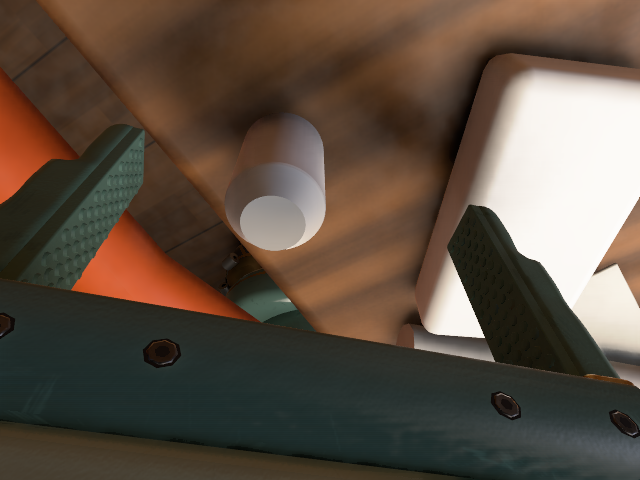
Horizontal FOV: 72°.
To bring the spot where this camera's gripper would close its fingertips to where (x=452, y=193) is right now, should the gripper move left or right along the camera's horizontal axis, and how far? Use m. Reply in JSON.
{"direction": "right", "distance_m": 0.062}

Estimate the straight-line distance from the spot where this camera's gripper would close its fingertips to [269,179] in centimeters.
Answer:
1.6

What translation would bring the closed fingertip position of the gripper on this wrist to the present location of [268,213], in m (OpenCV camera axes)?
(-0.013, 0.007, -0.007)

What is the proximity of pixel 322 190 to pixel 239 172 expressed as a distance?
0.096 ft

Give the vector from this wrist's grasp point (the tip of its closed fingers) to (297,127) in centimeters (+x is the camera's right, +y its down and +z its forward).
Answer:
(-0.5, -2.9, 2.4)

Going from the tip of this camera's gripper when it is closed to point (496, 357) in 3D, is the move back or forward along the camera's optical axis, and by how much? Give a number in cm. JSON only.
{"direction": "back", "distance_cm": 3.2}

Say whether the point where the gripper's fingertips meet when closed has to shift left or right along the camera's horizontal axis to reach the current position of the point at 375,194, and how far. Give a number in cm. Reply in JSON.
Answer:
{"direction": "right", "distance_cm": 3.0}

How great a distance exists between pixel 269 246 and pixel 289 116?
62 mm

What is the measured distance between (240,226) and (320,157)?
0.05m

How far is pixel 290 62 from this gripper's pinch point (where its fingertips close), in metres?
0.06

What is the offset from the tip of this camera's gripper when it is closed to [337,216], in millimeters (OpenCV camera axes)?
(12, 5, 64)

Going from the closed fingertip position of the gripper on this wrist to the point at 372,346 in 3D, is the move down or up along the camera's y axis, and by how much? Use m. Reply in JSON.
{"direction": "down", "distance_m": 0.033}

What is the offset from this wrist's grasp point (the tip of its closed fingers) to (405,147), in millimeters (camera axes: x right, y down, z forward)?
(42, -25, 44)

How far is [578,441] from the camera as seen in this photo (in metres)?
0.06

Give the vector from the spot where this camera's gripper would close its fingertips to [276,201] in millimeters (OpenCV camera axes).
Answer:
(-11, 4, -10)

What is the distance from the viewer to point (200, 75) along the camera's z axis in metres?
0.18

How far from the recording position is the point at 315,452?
0.174 ft

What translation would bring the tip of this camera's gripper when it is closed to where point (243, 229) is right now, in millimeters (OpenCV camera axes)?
(-22, 13, -4)

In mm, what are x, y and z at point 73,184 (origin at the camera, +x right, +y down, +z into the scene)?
(-58, -13, 103)

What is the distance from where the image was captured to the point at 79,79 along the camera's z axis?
2.865ft
